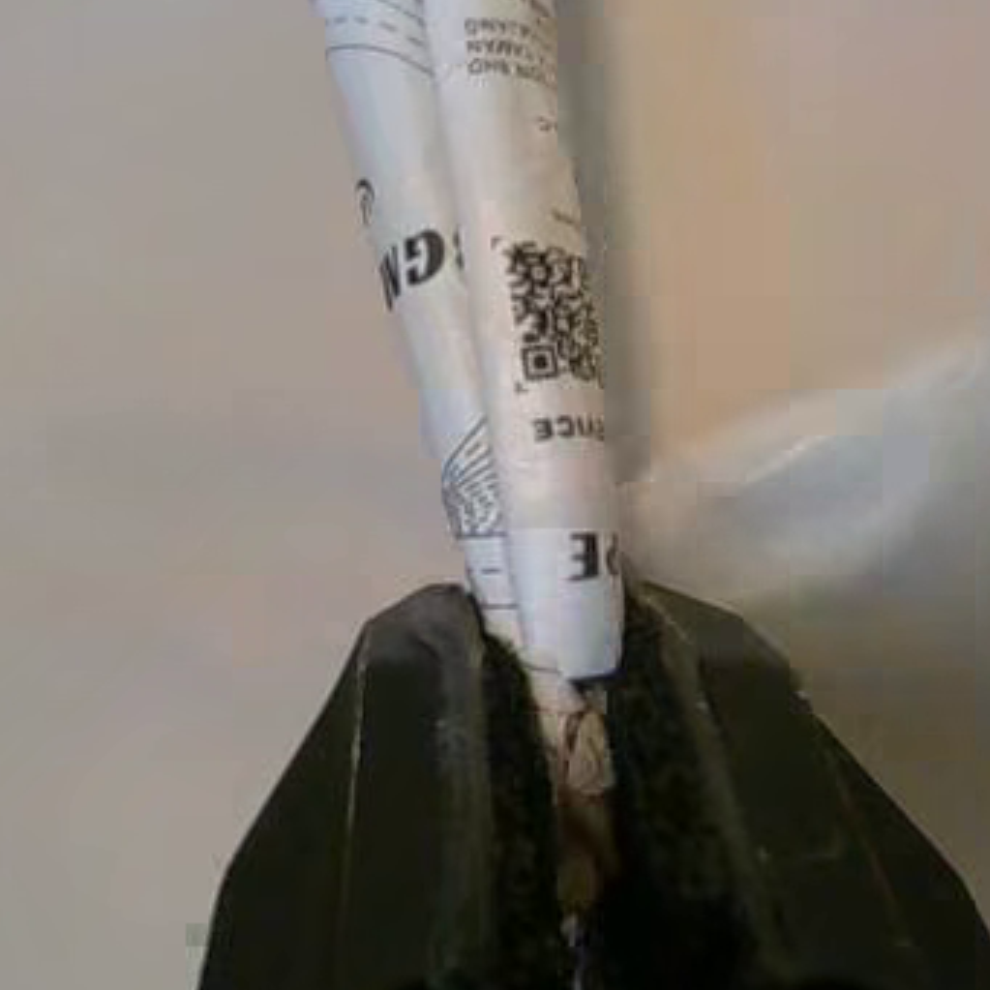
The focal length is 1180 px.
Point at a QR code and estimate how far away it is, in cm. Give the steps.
Location: (555, 317)
Endpoints: (544, 243), (564, 375)
Apparent span = sqrt((564 - 544)^2 + (375 - 243)^2) = 134 px
Physical span ≈ 1.0 cm
Distance = focal length * physical span / apparent span = 1180 * 1.0 / 134 = 8.8 cm
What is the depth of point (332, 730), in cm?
7.3
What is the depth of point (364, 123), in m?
0.095
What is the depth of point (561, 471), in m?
0.084
